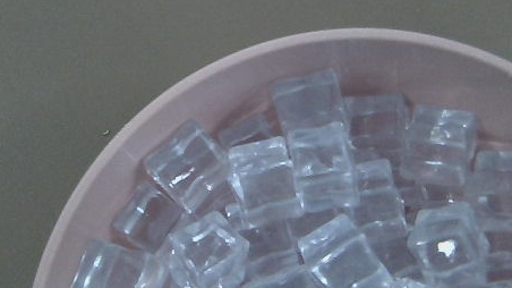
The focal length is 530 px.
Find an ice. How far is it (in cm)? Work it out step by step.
Position in the image: (323, 166)
Endpoints: (316, 127), (330, 208)
Size in pixels = √((330 − 316)² + (208 − 127)²) = 82 px
Physical size ≈ 2.9 cm
Depth = focal length × physical size ÷ size in pixels = 530 × 2.9 ÷ 82 = 18.7 cm
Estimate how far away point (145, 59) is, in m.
0.27
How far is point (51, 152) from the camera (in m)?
0.26
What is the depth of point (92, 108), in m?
0.26
